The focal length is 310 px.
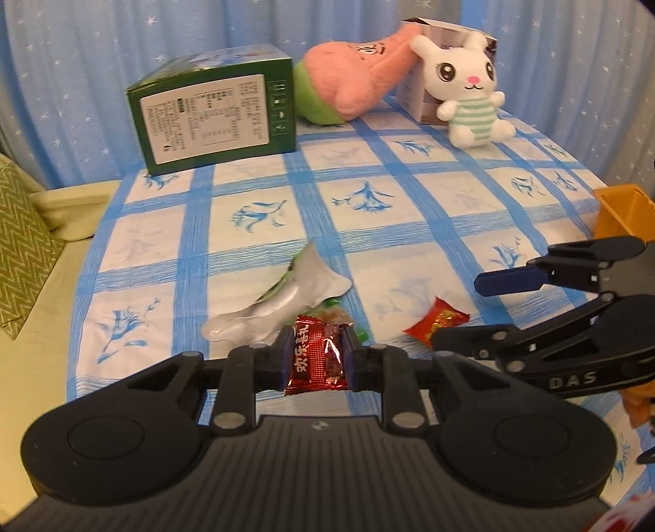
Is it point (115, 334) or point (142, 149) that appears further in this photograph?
point (142, 149)

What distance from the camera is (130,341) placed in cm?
19.6

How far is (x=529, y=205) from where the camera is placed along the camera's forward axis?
315 mm

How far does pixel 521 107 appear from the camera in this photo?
2.014 feet

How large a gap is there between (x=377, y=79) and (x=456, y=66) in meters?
0.12

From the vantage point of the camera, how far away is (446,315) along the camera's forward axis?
0.663 ft

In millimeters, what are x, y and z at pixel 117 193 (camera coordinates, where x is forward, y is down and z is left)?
(330, -85, 263)

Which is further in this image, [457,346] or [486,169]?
[486,169]

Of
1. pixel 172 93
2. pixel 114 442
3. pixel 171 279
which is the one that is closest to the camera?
pixel 114 442

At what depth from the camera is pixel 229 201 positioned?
0.31 metres

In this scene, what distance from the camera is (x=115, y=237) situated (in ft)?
0.89

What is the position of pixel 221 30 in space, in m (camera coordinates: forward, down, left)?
(0.520, -0.512, 0.220)

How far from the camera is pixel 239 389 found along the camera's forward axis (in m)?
0.07

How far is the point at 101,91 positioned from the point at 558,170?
108.6 centimetres

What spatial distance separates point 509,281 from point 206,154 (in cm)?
35.3

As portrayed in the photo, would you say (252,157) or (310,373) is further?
(252,157)

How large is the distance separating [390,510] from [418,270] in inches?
8.86

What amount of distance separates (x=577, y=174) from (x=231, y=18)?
78.5cm

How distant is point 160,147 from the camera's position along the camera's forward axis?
12.88 inches

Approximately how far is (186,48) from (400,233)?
0.64 meters

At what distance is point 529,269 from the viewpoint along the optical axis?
0.16m

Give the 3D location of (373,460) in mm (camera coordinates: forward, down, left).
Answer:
(48, 38, -10)

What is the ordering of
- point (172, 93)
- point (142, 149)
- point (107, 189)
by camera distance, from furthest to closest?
1. point (107, 189)
2. point (142, 149)
3. point (172, 93)
